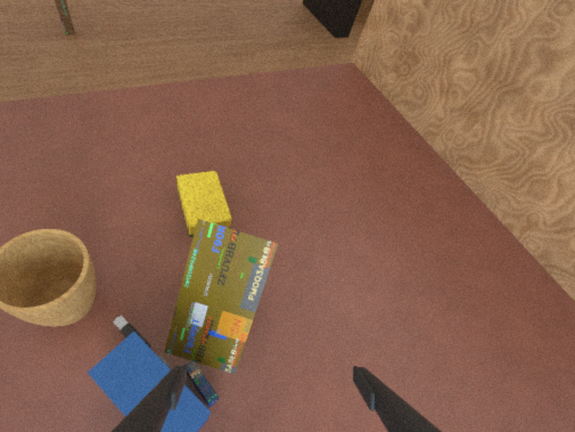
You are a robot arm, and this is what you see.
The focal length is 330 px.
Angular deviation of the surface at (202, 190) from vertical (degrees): 90
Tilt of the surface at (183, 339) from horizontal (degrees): 51
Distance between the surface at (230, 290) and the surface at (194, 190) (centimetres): 20
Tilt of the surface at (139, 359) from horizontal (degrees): 0
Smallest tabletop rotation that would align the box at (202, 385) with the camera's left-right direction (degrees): 48
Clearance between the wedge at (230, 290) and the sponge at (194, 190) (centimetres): 6
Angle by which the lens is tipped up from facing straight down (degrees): 38
